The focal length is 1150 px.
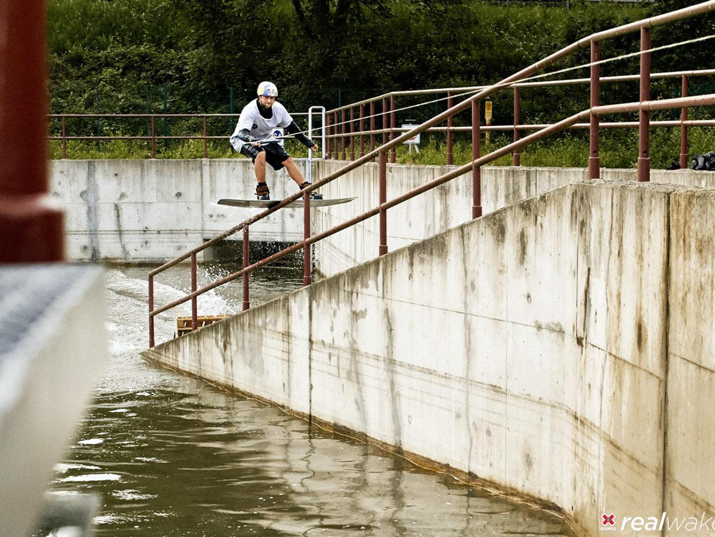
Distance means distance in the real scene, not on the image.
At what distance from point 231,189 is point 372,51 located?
356 inches

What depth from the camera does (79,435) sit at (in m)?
10.3

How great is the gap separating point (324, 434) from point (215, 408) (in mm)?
1471

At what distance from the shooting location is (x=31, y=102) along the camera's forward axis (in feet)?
5.67

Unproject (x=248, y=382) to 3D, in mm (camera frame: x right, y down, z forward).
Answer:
(-1131, 1177, 11847)

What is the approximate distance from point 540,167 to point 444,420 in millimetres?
4156

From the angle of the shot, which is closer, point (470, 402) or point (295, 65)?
point (470, 402)

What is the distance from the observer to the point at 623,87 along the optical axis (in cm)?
2761

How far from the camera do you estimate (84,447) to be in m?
9.74

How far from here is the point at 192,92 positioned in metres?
32.1

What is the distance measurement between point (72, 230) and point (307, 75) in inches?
379

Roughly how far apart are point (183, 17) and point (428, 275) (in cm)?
2748

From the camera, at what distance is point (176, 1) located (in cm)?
3242

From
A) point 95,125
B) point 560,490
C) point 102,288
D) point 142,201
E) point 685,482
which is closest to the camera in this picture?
point 102,288

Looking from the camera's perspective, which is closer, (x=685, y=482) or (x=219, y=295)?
(x=685, y=482)

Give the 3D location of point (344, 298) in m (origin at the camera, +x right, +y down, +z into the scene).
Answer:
(-0.12, 0.27, 10.23)

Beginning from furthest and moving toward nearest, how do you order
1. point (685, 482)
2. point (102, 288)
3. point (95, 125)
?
point (95, 125), point (685, 482), point (102, 288)

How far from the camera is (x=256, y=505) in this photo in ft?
26.6

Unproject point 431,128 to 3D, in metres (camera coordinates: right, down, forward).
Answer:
(0.66, -1.25, 10.22)

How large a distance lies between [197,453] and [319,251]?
40.3ft

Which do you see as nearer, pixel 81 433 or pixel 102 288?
pixel 102 288

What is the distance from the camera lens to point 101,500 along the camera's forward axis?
8258 mm

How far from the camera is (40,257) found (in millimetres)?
1901
